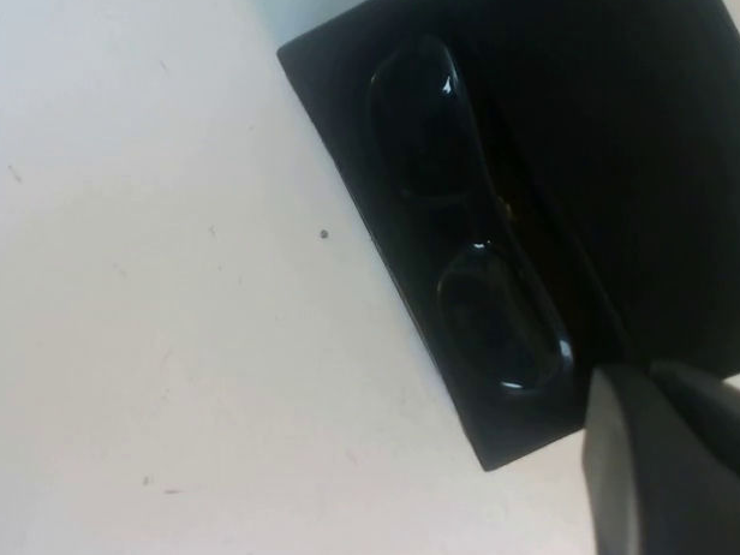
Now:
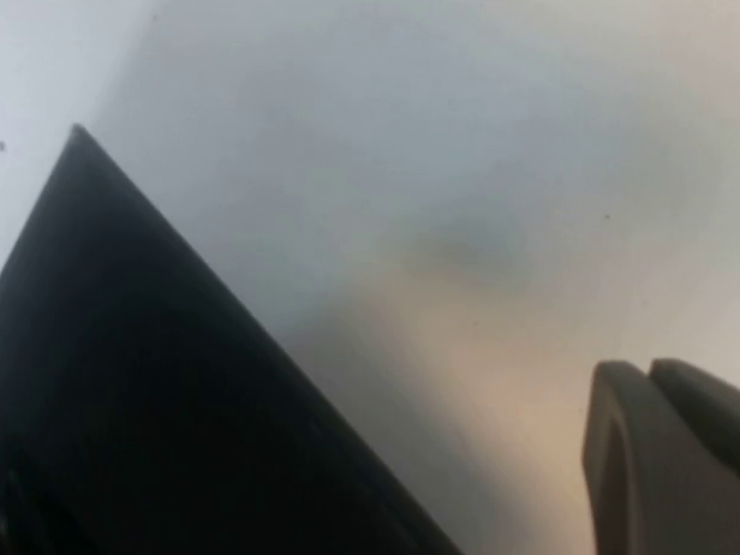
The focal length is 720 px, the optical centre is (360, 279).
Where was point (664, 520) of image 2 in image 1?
on the gripper
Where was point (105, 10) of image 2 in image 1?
out of view
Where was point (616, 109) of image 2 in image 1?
out of view
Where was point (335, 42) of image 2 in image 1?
out of view
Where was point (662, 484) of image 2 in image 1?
on the gripper
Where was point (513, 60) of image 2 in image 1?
out of view
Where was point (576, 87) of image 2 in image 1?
out of view
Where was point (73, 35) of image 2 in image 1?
out of view
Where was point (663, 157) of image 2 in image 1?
out of view
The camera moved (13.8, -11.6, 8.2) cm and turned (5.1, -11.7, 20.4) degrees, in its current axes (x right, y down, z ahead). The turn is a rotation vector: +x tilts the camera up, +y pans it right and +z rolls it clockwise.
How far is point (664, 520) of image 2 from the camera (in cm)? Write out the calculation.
In image 1: it moves with the camera, so can't triangulate
Estimated depth ≈ 7.2 cm
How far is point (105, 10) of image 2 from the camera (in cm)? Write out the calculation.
In image 1: out of view, so can't triangulate
Estimated depth ≈ 19.7 cm
